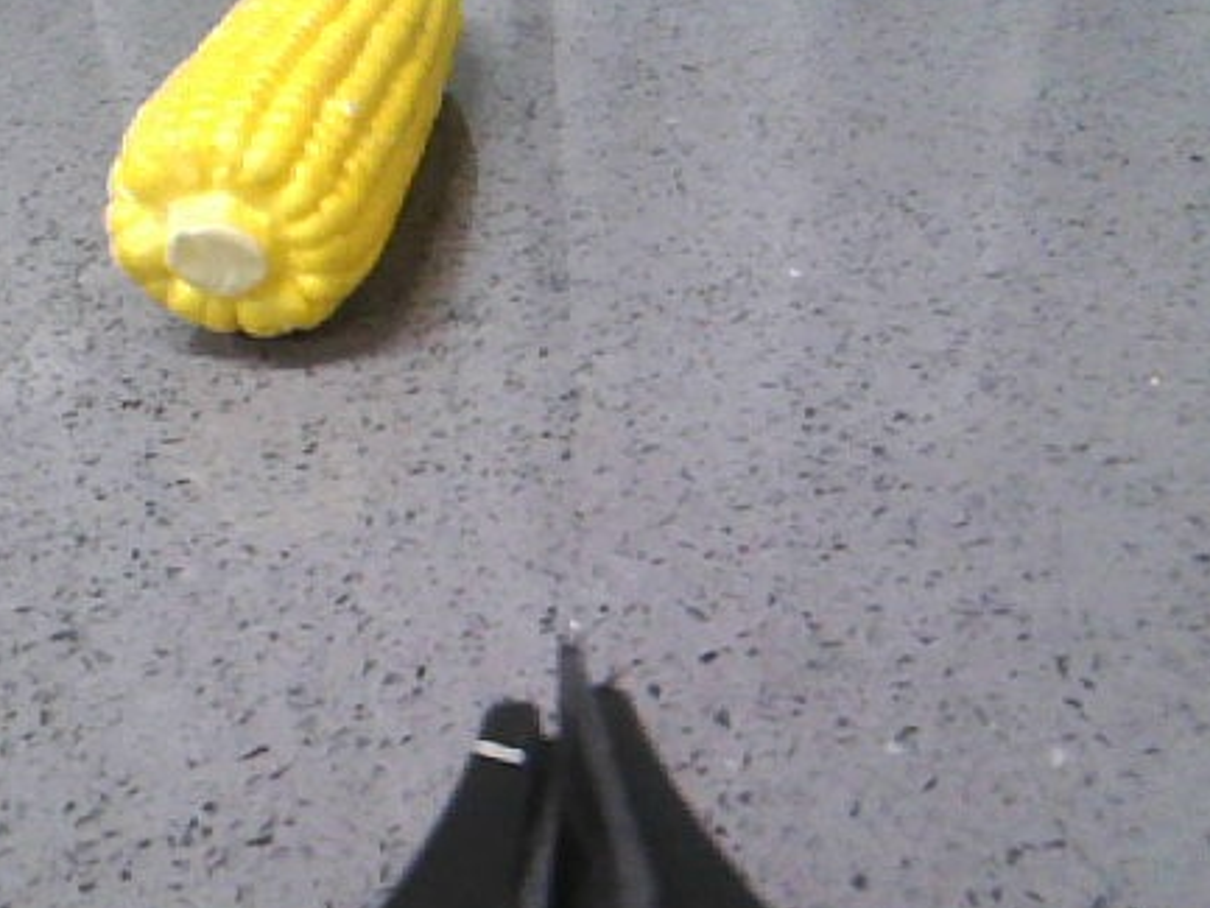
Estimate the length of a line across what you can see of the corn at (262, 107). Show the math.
Actual size ≈ 4.8 cm
Edge pixels: (174, 72), (415, 168)
Apparent size = √((415 - 174)² + (168 - 72)²) = 259 px
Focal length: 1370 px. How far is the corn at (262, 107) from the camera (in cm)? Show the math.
Distance = focal length · actual size / apparent size = 1370 · 4.8 / 259 = 25.4 cm
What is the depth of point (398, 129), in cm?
26.9
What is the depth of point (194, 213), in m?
0.24
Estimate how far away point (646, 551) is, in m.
0.21
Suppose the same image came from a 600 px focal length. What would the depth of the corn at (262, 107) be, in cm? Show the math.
Distance = focal length · actual size / apparent size = 600 · 4.8 / 259 = 11.1 cm
